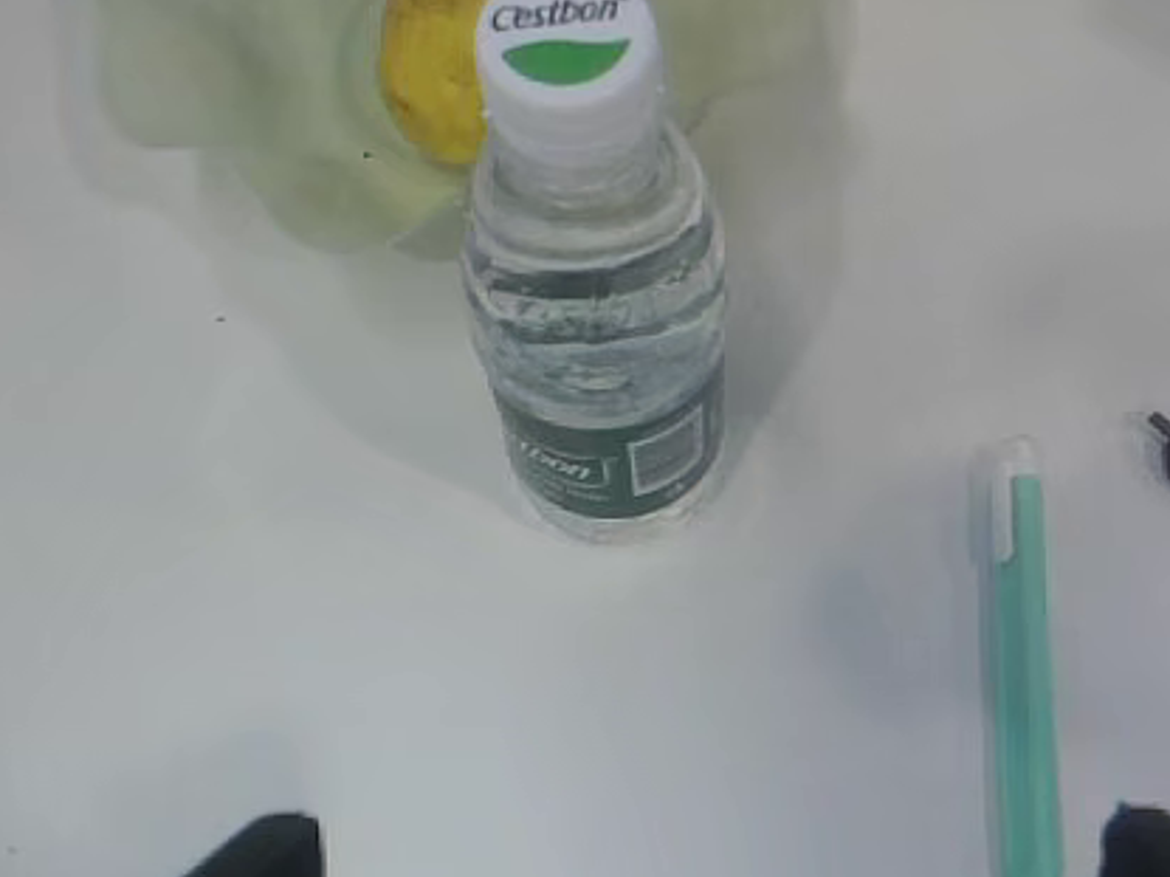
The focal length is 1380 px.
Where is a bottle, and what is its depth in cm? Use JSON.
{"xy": [596, 238], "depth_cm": 26.7}
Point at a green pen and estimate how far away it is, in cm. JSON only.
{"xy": [1027, 774], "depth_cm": 35.9}
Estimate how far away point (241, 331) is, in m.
0.421
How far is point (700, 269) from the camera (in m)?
0.287
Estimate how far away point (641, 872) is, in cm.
35.9
